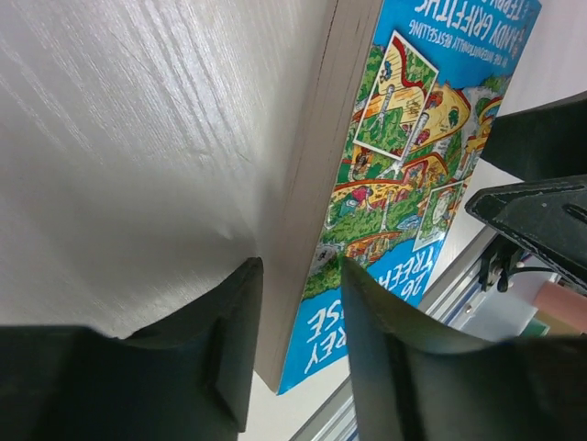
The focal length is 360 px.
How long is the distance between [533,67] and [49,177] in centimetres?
30.9

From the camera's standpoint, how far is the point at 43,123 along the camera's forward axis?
0.083 metres

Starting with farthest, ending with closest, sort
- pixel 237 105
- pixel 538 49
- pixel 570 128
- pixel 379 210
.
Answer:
pixel 538 49 > pixel 570 128 > pixel 379 210 > pixel 237 105

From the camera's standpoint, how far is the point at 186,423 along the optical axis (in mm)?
64

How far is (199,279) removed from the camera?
13.6cm

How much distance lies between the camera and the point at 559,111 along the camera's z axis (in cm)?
20.6

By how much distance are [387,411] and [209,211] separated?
0.278ft

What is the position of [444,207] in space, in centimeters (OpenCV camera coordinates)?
(8.2, -0.8, 20.0)

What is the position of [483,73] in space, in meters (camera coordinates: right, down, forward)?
(0.089, -0.071, 0.170)

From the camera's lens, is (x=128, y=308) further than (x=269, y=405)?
No

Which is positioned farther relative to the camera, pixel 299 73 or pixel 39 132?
pixel 299 73

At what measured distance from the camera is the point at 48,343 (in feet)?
0.110

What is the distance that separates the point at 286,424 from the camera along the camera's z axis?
0.242 metres

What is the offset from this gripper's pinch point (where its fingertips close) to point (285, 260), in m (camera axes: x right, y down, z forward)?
(-0.006, -0.002, 0.004)

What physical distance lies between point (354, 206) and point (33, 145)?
0.352 ft

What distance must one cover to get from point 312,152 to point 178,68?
0.058 metres

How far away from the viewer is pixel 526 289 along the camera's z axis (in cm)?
63.1

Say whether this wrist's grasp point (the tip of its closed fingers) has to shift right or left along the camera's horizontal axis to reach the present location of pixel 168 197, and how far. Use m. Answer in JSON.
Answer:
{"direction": "left", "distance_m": 0.042}

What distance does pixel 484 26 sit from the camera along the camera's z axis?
0.153 meters

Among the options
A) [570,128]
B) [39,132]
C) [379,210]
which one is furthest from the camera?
[570,128]

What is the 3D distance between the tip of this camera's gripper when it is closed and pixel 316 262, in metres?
0.008

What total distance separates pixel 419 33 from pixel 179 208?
104 millimetres

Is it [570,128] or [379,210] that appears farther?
[570,128]

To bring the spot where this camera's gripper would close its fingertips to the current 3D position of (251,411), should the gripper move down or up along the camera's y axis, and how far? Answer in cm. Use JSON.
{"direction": "down", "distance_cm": 8.9}

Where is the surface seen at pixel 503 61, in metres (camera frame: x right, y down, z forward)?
(0.102, -0.080, 0.177)

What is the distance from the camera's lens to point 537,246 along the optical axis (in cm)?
15.8

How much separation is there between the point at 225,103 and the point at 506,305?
23.87 inches
